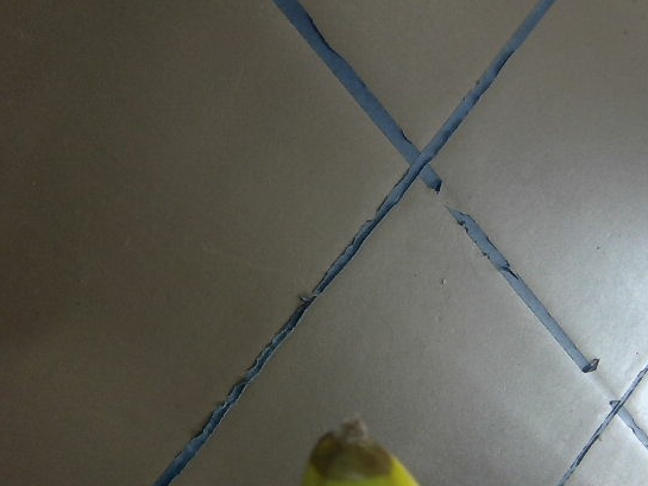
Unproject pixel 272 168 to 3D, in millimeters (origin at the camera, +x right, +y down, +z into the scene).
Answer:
(-28, -40, 301)

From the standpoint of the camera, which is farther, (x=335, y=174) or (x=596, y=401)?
(x=596, y=401)

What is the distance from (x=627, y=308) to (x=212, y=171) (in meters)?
0.42

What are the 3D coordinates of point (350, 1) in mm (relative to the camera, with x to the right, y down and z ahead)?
(14, -127, 295)

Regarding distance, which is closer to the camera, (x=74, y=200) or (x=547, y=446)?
(x=74, y=200)

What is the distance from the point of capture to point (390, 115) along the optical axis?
328 mm

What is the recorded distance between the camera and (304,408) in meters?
0.36

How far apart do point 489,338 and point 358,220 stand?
16.9 cm

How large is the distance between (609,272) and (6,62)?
0.47 meters

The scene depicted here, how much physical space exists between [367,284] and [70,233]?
0.18m

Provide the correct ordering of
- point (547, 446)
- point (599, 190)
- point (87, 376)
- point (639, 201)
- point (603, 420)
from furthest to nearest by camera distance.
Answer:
point (603, 420) > point (547, 446) > point (639, 201) > point (599, 190) > point (87, 376)

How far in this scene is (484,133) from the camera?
366 millimetres

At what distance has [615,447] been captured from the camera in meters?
0.59

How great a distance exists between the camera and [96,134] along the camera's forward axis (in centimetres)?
25.6

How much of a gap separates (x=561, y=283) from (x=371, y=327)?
0.617 ft

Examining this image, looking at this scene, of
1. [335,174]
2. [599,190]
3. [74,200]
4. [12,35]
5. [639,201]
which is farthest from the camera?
[639,201]

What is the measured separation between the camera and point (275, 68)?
286 mm

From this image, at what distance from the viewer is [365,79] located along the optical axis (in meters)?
0.31

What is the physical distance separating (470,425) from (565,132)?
245 mm

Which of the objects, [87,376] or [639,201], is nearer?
[87,376]

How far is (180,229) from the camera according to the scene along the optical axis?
0.29 meters

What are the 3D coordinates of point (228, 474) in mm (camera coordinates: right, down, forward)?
(-60, 148, 348)

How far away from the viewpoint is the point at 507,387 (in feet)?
1.52
